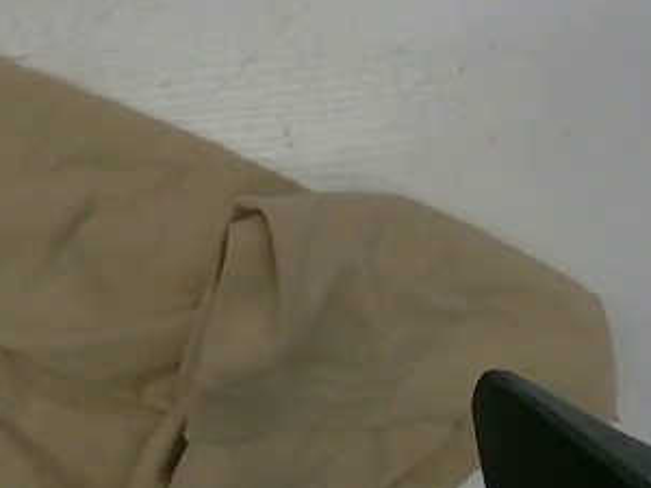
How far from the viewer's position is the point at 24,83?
11.20 inches

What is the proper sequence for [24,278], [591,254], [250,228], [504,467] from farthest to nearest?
1. [591,254]
2. [24,278]
3. [250,228]
4. [504,467]

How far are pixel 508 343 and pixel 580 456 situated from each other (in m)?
0.180

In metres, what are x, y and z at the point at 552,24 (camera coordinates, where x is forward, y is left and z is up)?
(0.315, -0.079, 0.077)

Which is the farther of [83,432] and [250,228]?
[83,432]

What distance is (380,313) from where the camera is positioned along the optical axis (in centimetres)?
25.8

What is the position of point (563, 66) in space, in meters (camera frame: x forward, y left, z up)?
(0.315, -0.083, 0.063)

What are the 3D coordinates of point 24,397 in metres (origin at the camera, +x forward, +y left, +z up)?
(0.282, 0.103, -0.053)

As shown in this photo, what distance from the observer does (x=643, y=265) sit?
318mm

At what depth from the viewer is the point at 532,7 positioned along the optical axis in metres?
0.314

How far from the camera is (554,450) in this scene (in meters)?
0.115

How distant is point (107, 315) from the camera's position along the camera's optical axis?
287mm

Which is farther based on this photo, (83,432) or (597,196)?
(597,196)

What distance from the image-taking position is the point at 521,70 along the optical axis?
312 mm

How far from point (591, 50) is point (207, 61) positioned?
136 mm

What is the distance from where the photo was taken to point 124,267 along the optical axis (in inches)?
11.33

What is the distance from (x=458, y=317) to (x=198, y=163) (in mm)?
101

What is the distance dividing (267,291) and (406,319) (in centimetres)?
5.2

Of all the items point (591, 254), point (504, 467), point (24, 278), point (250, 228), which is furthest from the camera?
point (591, 254)

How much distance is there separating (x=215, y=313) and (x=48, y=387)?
82mm

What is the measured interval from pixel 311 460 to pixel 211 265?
0.242 feet

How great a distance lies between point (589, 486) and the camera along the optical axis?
104mm
